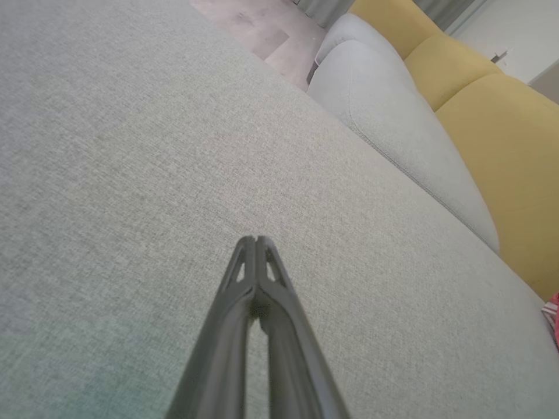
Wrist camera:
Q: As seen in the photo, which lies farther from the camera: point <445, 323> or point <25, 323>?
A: point <445, 323>
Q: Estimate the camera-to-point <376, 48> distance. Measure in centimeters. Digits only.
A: 156.1
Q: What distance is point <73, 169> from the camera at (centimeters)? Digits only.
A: 13.4
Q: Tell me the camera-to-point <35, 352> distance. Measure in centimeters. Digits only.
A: 9.4
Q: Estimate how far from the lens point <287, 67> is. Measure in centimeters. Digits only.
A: 169.8
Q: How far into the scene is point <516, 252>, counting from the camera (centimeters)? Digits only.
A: 76.8
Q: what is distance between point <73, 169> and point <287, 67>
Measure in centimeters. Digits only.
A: 176.9
